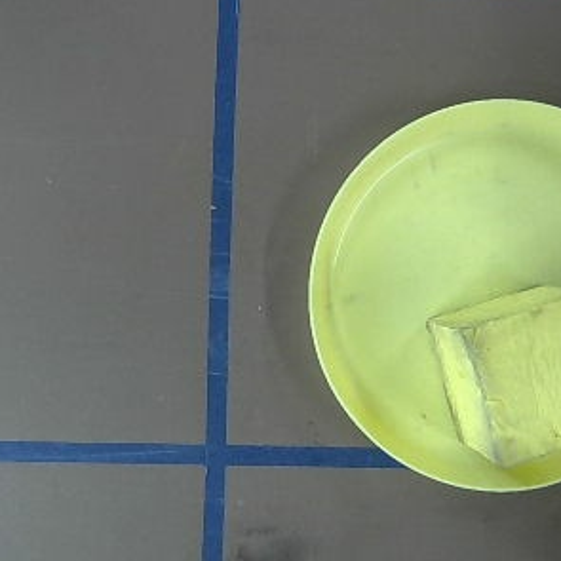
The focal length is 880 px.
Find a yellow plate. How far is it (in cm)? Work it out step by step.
Position in the image: (396, 248)
Endpoints: (502, 99), (502, 491)
Size in the image = 491 − 99 = 392 px
Physical size ≈ 18.5 cm
Depth = focal length × physical size / size in the image = 880 × 18.5 / 392 = 41.5 cm
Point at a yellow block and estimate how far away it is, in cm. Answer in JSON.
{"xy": [527, 371], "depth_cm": 37.1}
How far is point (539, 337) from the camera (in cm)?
37.1
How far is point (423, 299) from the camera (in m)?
0.427
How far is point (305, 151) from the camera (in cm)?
42.6
